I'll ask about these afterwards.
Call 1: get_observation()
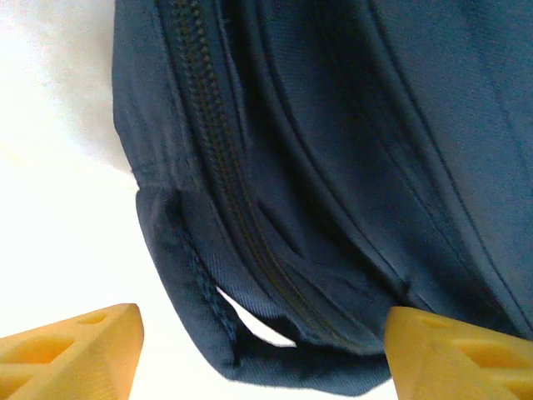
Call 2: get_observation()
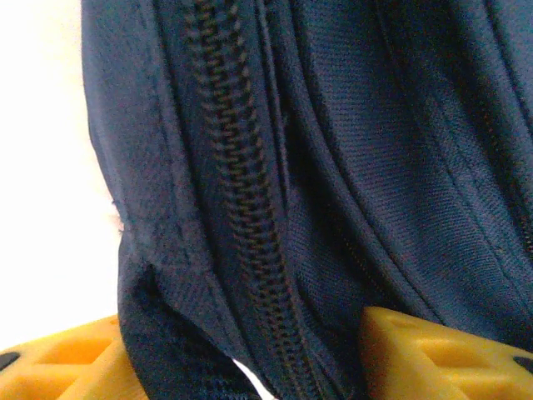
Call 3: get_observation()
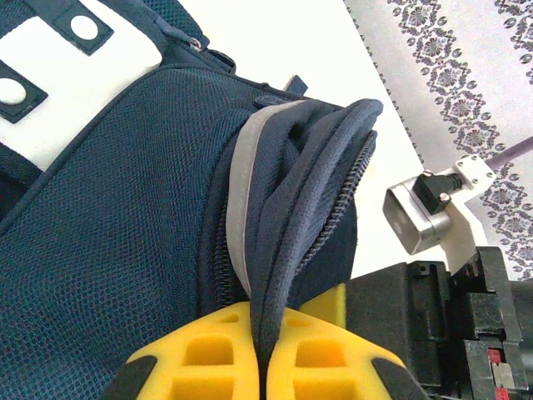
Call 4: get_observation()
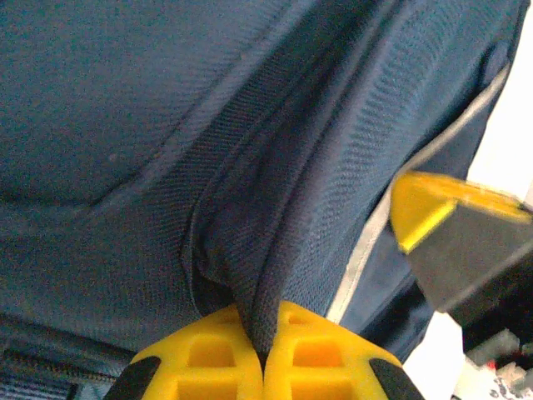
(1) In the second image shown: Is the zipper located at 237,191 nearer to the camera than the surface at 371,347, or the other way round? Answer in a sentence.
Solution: Between the surface at 371,347 and the zipper located at 237,191, the one more in the foreground is the zipper located at 237,191.
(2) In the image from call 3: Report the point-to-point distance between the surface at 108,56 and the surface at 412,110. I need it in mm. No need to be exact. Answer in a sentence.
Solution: The surface at 108,56 and the surface at 412,110 are 592 mm apart.
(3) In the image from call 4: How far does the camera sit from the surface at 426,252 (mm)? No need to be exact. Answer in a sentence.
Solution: The range from the camera to the surface at 426,252 is 162 mm.
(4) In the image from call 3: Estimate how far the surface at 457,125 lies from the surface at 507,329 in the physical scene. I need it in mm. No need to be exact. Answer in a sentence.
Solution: Going straight from the surface at 507,329 to the surface at 457,125 covers 562 mm.
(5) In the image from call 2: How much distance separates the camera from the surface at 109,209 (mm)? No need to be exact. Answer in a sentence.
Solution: The surface at 109,209 lies at roughly 106 mm from the camera.
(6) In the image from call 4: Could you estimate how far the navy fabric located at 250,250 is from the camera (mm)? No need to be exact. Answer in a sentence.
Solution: Relative to the camera, the navy fabric located at 250,250 sits at a depth of 76 mm.
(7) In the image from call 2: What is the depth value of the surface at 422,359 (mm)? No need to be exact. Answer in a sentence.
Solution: Looking through the camera, the surface at 422,359 is about 64 mm away.
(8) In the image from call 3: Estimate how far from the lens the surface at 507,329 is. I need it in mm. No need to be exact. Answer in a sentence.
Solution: Measured from the camera, the surface at 507,329 is 134 mm away.
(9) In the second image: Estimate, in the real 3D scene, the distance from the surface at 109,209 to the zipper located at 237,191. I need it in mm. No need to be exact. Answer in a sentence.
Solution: The direct distance between the surface at 109,209 and the zipper located at 237,191 works out to 67 mm.
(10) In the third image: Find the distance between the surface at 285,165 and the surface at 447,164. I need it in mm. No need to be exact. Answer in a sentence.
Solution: A string stretched from the surface at 285,165 to the surface at 447,164 would measure 639 mm.
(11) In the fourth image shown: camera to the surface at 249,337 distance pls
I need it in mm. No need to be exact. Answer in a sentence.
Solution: Measured from the camera, the surface at 249,337 is 71 mm away.
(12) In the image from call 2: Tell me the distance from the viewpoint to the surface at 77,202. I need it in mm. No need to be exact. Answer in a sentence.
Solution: The camera sees the surface at 77,202 at a depth of 103 mm.
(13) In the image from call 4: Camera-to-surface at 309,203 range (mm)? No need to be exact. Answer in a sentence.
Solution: Relative to the camera, the surface at 309,203 sits at a depth of 74 mm.
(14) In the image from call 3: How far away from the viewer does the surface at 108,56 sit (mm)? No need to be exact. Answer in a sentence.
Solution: The picture puts the surface at 108,56 at a depth of 202 mm.
